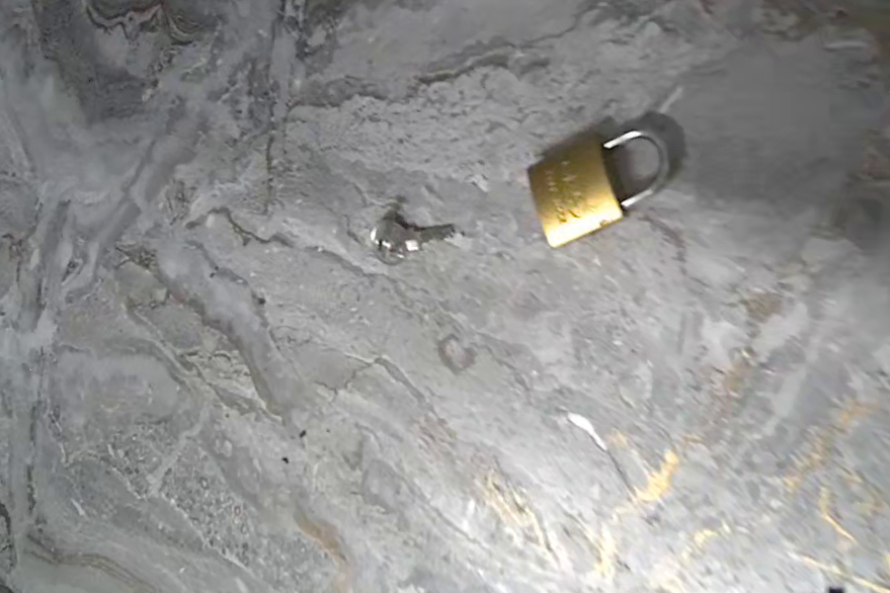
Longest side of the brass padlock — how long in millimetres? 41
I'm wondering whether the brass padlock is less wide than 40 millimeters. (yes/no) Yes
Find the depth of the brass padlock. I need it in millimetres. 196
